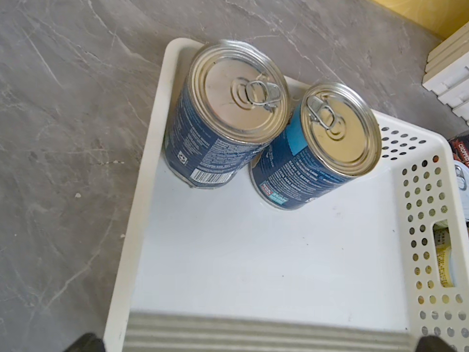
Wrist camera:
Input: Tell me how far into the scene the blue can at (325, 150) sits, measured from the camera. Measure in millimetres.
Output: 270 mm
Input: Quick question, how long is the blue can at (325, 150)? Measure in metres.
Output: 0.129 m
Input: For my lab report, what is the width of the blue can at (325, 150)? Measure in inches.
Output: 2.7 in
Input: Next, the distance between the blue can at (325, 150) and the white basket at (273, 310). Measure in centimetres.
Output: 15.7 cm
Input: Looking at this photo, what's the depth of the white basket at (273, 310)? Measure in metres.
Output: 0.319 m
